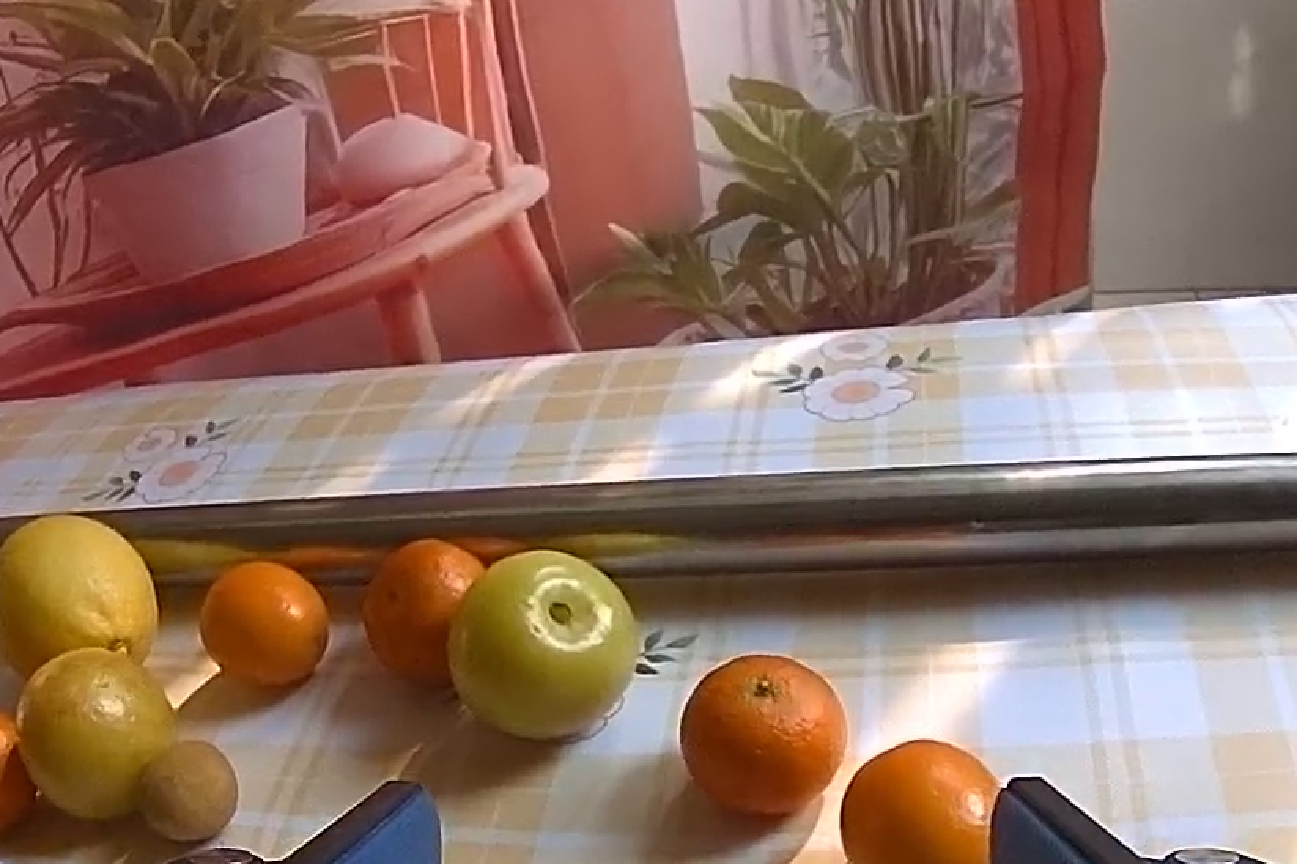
grip width for the green apple: 46mm.
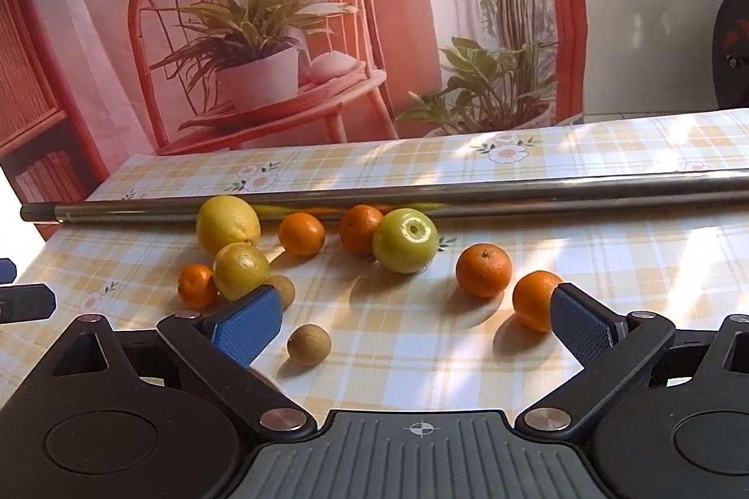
grip width for the small orange at column 302, row 233: 39mm.
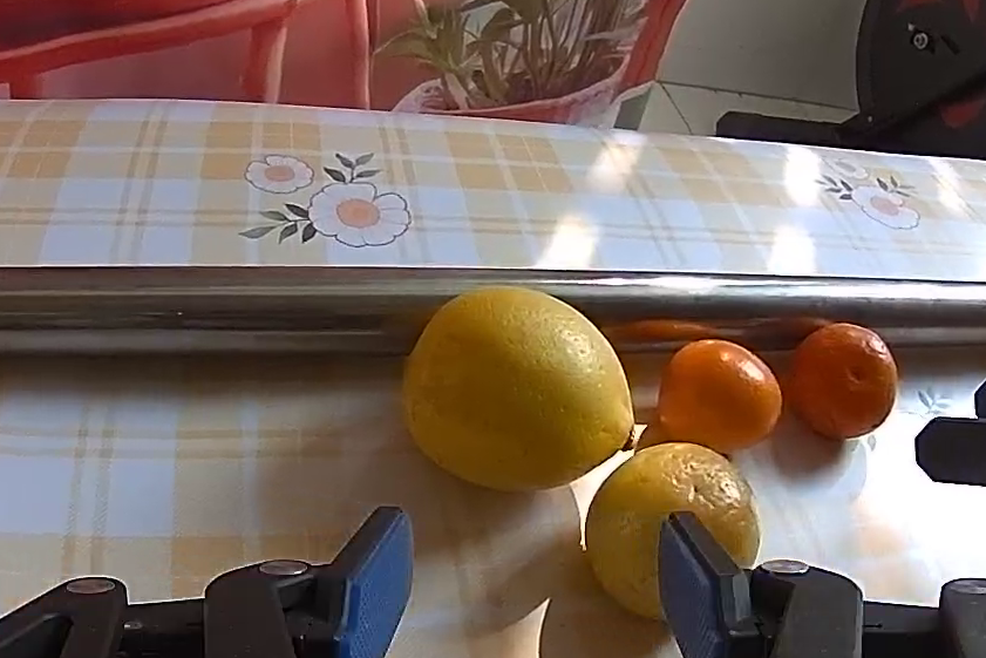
grip width for the large yellow fruit at column 518, row 398: 60mm.
